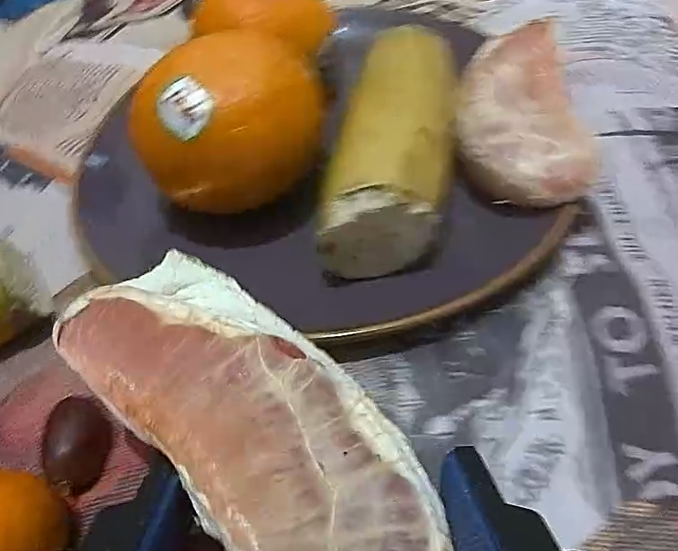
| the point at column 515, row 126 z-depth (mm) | 176 |
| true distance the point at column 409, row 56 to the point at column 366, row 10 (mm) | 80 |
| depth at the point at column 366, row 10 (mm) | 256 |
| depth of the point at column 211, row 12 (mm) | 214 |
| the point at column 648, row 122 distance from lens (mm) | 205 |
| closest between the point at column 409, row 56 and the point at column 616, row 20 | point at column 409, row 56 |
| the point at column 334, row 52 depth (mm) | 242 |
